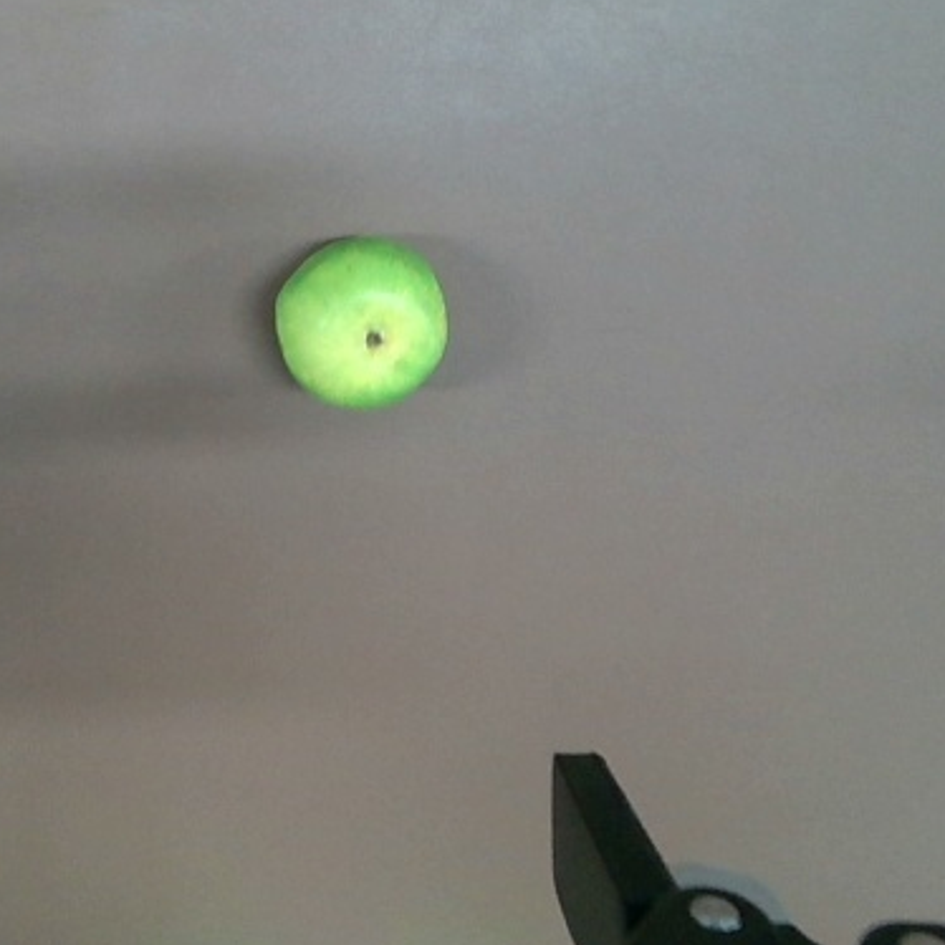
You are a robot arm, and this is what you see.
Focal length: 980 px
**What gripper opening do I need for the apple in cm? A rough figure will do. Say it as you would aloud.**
eight centimetres

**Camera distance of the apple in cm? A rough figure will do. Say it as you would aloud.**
forty-two centimetres

